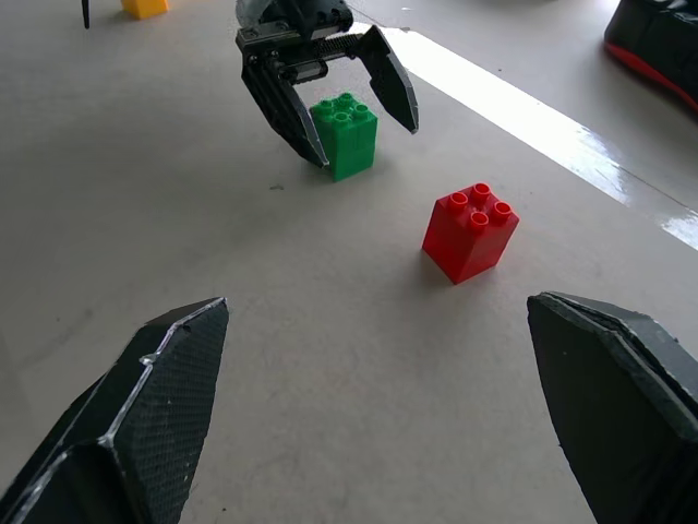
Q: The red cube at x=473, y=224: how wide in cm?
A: 4.7 centimeters
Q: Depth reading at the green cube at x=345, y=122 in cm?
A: 24.8 centimeters
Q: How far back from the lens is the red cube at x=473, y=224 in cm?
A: 20.3 centimeters
